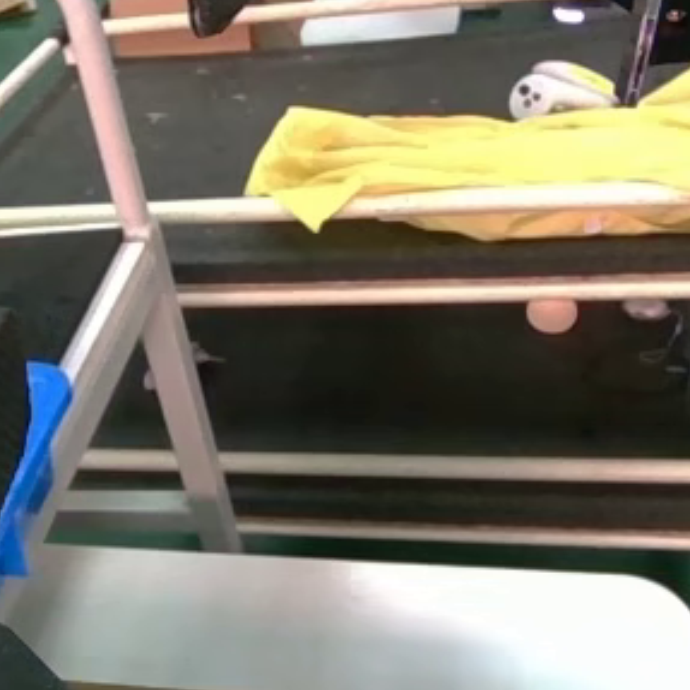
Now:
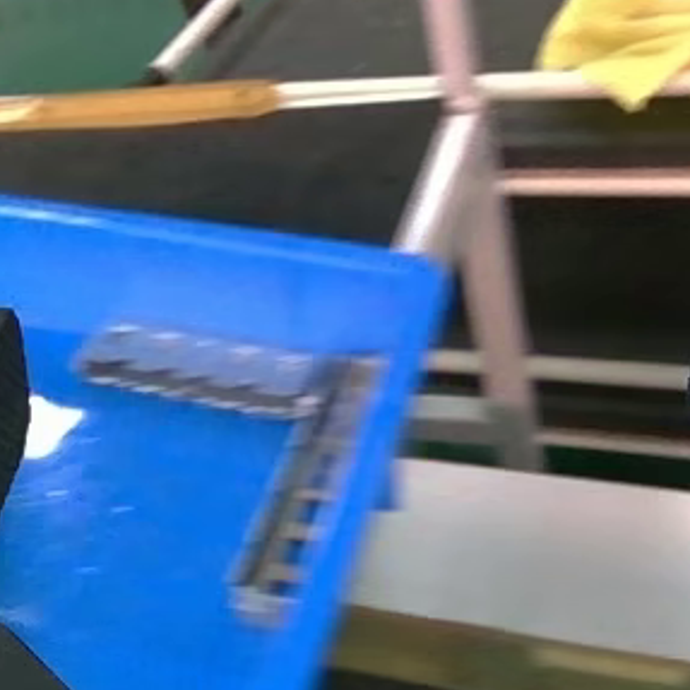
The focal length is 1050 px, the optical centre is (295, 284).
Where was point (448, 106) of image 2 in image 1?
[126, 235]
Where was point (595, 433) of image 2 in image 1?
[321, 521]
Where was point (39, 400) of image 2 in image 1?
out of view
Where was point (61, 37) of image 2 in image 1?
out of view
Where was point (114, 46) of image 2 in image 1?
out of view
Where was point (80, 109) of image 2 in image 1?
out of view
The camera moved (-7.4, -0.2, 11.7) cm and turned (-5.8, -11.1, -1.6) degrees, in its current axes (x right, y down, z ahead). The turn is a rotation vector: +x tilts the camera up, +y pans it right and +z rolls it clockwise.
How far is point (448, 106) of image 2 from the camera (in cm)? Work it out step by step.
Match in image 1: (126, 235)
Lens distortion: small
Corrected for the turn = (126, 235) rotated by (5.8, 11.1, 1.6) degrees = (333, 127)
Shift in x = 333 - 448 = -115 px
Pixels from centre = 333 - 295 = 38 px
Depth = (focal length · move right - pixels from centre · move ahead) / shift = (1050 · (-7.4) - 38 · 11.7) / (-115) = (-7770 - 444.6) / (-115) = -8214.6 / (-115) = 71.4 cm
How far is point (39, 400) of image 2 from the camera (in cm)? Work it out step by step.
Match in image 1: out of view, so can't triangulate
Depth ≈ 50.8 cm
